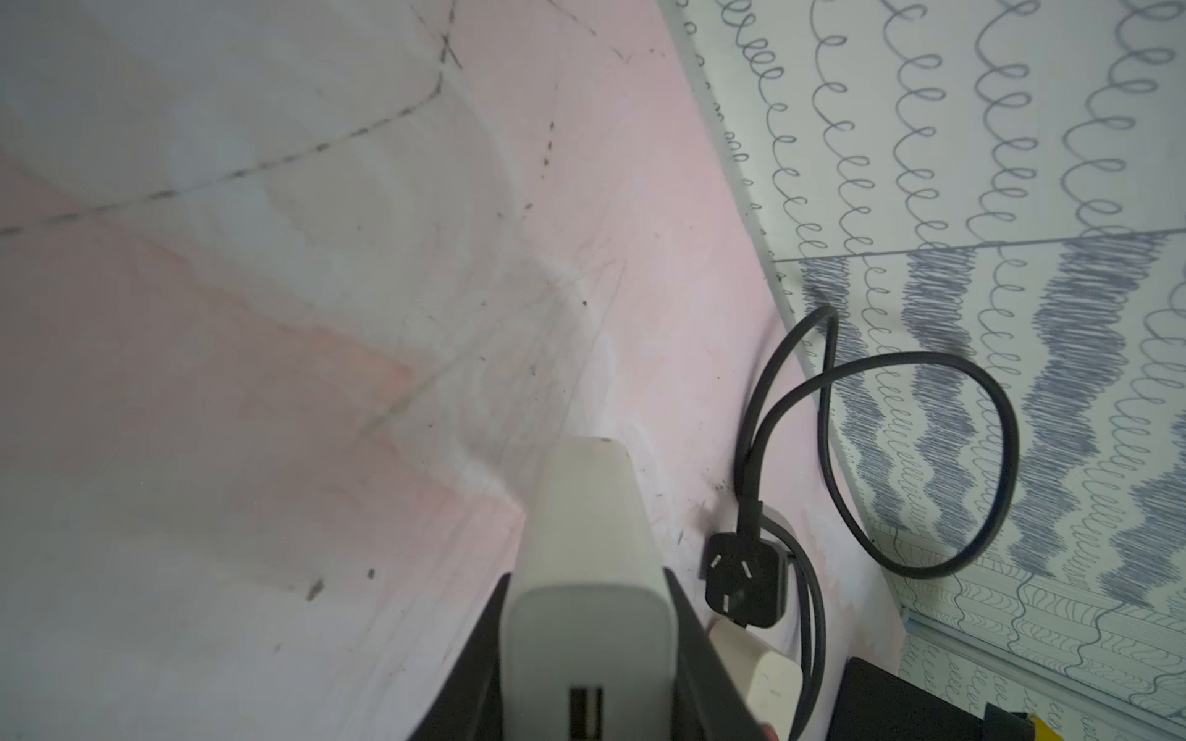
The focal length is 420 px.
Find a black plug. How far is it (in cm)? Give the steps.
Position in the image: (743, 562)
Opposite edges: (705, 576), (787, 583)
Size in pixels = √((787 − 705)² + (583 − 576)²) = 82 px
Real size ≈ 3.6 cm
Distance from the camera = focal length × real size / size in pixels = 420 × 3.6 / 82 = 18.4 cm
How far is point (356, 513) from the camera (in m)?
0.10
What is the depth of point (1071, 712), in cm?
59.2
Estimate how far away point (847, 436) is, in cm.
38.8
